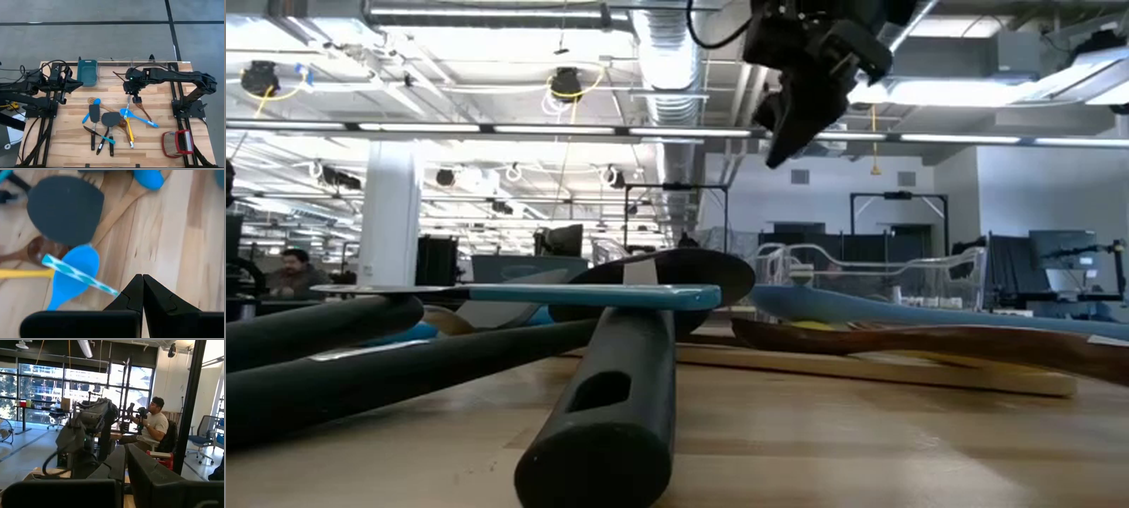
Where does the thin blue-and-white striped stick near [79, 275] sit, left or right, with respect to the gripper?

left

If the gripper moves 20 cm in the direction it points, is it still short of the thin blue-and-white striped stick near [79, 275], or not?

no

